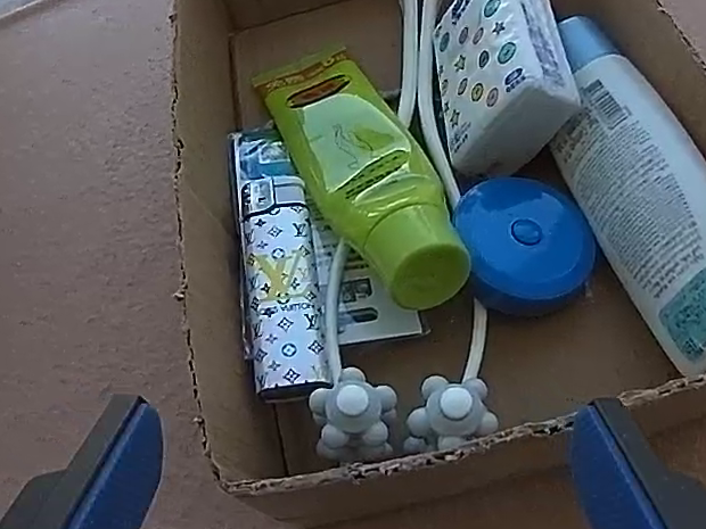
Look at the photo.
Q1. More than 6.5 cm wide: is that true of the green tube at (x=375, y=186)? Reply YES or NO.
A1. NO

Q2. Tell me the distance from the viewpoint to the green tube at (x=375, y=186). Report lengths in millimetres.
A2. Close to 233 mm.

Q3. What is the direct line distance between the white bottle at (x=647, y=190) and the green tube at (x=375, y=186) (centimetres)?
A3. 9 cm

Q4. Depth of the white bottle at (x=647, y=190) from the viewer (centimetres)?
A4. It's roughly 20 cm from the lens.

